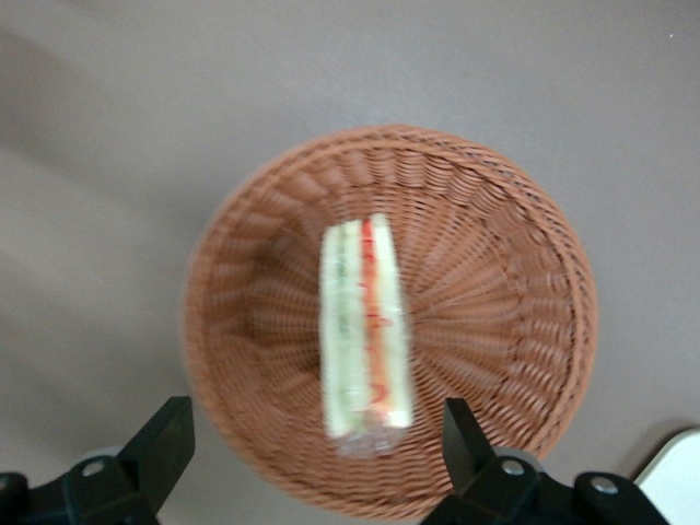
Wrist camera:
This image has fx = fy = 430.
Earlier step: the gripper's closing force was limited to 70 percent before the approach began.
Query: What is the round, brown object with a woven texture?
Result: It is a wicker basket.
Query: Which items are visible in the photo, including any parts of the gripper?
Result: A woven basket, a wrapped sandwich, black gripper fingers and a partly visible white object.
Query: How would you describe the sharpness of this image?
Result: Somewhat blurry.
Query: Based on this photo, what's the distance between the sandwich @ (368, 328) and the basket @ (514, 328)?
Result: 14.2cm
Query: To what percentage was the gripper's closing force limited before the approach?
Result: The closing force was limited to 70 percent.
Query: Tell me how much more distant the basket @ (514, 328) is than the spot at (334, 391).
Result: 9.3cm
